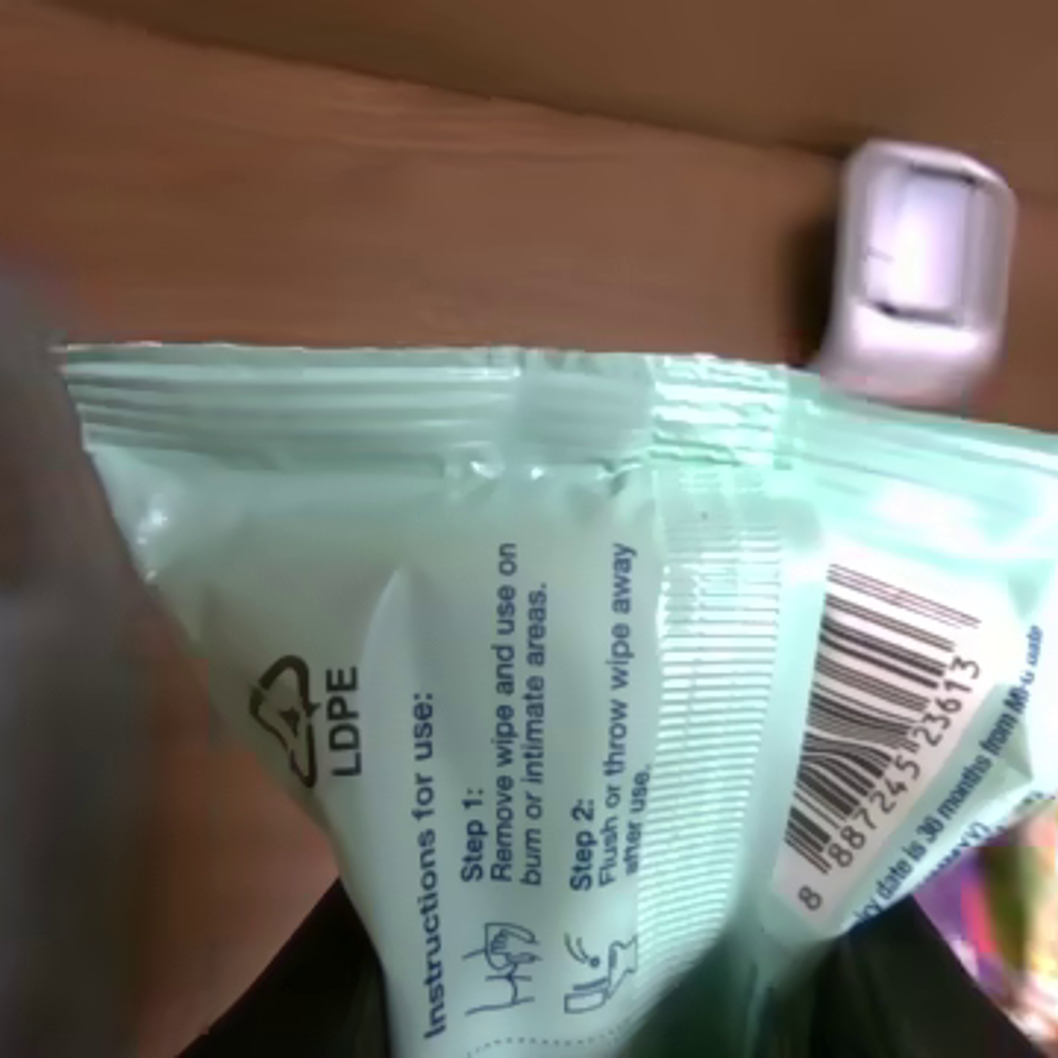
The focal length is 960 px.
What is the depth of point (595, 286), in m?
0.560
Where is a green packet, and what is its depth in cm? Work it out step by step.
Location: (674, 630)
Opposite edges: (667, 995), (676, 358)
Size in pixels = sqrt((676 - 667)**2 + (995 - 358)**2) = 637 px
True size ~ 5.3 cm
Depth = focal length * true size / size in pixels = 960 * 5.3 / 637 = 8.0 cm
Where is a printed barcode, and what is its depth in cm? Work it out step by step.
Location: (889, 648)
Opposite edges: (802, 856), (907, 591)
Size in pixels = sqrt((907 - 802)**2 + (856 - 591)**2) = 285 px
True size ~ 2.4 cm
Depth = focal length * true size / size in pixels = 960 * 2.4 / 285 = 8.1 cm
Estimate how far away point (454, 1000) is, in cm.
7.1
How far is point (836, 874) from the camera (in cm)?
7.4
